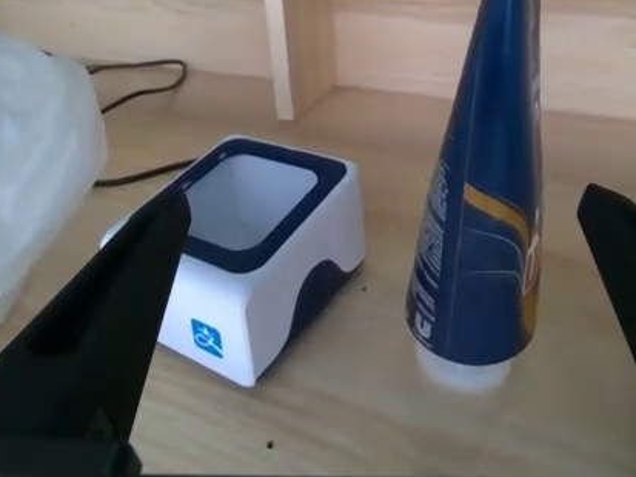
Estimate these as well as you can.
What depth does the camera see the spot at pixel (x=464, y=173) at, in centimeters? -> 14.7 centimeters
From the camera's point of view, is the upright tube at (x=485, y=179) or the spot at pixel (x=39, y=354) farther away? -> The upright tube at (x=485, y=179)
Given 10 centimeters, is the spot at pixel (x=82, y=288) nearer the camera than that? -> Yes
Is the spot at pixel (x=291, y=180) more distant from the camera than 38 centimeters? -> No
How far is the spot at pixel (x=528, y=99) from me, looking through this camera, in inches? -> 5.1 inches
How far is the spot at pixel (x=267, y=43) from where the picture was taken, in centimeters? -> 52.4 centimeters
